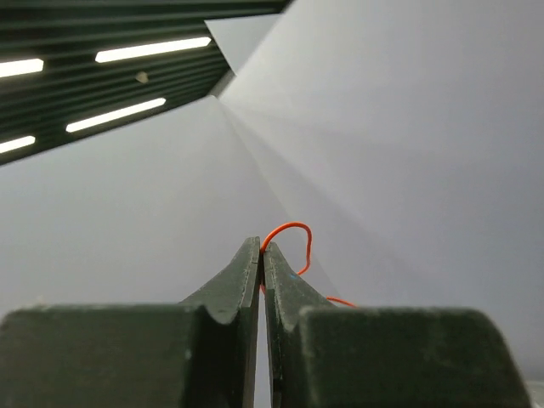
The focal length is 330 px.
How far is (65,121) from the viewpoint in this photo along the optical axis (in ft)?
10.199

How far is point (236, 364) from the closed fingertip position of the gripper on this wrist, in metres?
0.093

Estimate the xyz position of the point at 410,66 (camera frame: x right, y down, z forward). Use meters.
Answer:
(0.257, -0.249, 0.587)

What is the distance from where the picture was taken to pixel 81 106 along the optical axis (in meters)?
3.074

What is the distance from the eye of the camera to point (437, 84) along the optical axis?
1.889 ft

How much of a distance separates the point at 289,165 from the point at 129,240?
0.447 meters

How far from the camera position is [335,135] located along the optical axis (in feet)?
2.505

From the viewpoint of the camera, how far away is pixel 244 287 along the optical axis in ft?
0.290

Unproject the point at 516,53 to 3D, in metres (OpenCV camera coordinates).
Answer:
(0.376, -0.230, 0.493)

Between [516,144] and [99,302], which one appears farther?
[99,302]

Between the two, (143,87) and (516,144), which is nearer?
(516,144)

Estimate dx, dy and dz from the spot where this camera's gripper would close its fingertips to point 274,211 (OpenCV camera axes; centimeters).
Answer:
(2.7, -0.6, 83.3)

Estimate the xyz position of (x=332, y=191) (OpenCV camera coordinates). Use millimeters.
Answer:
(172, -39, 851)

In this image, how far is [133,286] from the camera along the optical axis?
68.4 cm

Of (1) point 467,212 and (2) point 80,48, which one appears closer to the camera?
(1) point 467,212

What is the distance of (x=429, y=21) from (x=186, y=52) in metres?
3.227

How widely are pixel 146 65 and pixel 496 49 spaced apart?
3.163m

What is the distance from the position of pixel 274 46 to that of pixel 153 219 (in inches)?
18.88

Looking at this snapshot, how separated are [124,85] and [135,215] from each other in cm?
293.9

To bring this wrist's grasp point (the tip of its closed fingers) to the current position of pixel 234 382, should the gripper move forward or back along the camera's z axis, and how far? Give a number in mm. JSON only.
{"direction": "back", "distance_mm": 91}

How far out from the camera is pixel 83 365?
0.030 m

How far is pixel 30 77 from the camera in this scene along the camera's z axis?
2.294 m

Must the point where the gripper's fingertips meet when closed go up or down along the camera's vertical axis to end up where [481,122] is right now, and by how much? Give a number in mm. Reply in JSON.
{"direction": "up", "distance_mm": 162}

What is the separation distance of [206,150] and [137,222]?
28.7 cm

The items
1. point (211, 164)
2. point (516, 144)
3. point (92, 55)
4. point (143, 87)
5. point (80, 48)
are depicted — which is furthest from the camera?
point (143, 87)

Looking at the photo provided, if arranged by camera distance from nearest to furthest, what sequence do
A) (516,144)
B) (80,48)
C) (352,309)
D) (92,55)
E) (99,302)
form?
(352,309), (516,144), (99,302), (80,48), (92,55)

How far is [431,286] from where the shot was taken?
0.798 metres
